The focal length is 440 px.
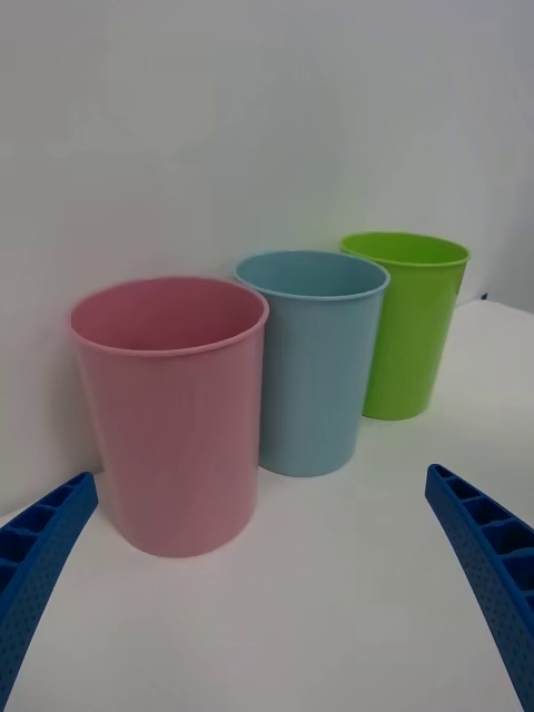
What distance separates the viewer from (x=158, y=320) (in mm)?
441

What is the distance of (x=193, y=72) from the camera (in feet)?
1.308

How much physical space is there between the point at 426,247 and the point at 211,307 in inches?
13.73

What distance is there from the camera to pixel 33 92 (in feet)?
1.084

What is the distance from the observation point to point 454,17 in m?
0.585

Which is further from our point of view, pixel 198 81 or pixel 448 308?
pixel 448 308

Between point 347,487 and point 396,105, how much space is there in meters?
0.500

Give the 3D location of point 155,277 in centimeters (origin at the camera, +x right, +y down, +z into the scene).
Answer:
(-10.8, -7.9, 42.7)

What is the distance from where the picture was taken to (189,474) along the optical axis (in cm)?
36.3

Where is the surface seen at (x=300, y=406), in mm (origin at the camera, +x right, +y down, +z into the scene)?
(37, 50, 455)

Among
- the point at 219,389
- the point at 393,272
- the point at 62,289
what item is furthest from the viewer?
the point at 393,272

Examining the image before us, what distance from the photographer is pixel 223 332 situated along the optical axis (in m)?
0.442

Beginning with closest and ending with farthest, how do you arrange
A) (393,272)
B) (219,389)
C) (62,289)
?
(219,389)
(62,289)
(393,272)

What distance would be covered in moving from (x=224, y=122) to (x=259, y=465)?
14.79 inches

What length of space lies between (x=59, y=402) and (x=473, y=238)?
0.799 meters

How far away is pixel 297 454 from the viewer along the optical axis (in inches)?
19.24

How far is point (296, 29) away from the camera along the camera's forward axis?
44.8 cm

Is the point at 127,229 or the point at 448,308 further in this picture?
the point at 448,308

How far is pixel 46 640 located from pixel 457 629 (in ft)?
1.083

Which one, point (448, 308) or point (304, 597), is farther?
point (448, 308)

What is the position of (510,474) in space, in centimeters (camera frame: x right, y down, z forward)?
(28.8, 13.7, 51.1)

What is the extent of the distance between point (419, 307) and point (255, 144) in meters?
0.265

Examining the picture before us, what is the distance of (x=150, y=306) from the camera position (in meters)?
0.432
